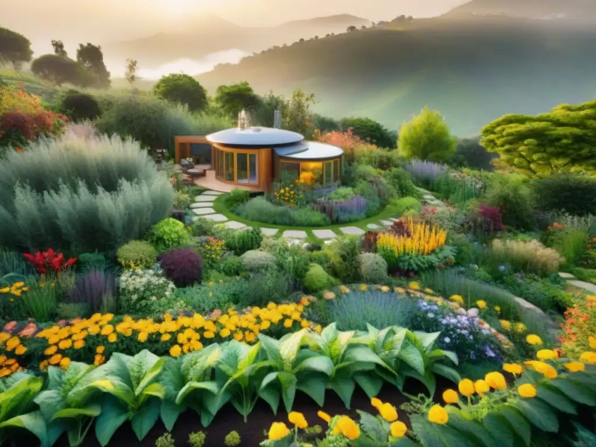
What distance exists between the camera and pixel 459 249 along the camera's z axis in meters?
7.62

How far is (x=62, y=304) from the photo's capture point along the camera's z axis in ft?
16.3

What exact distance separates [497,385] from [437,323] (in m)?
1.89

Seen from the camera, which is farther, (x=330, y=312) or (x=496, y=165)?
(x=496, y=165)

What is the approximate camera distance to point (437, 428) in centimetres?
230

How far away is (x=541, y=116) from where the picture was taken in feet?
57.5

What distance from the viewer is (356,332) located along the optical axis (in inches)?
157

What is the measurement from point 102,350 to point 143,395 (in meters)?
1.01

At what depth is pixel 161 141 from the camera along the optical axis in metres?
16.9

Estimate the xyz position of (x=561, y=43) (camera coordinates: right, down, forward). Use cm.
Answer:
(2983, -2029, 4978)

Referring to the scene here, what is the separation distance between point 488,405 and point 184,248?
4.91 m

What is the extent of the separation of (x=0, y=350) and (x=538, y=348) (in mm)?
5081

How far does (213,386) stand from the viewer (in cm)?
308

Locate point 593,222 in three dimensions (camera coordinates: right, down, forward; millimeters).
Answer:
(6114, -18, 9117)

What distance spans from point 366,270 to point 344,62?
51.6 meters

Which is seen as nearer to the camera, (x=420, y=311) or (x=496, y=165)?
(x=420, y=311)

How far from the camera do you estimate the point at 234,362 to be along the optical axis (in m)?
3.37

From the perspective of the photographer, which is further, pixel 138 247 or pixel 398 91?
pixel 398 91

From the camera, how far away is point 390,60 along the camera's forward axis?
54.3 meters

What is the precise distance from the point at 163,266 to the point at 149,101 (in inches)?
500

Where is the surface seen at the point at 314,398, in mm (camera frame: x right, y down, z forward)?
(117, 1282, 3219)

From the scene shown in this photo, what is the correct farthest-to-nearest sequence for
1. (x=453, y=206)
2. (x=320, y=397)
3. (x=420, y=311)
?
(x=453, y=206)
(x=420, y=311)
(x=320, y=397)

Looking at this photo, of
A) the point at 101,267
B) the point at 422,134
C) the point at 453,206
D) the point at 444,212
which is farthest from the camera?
the point at 422,134
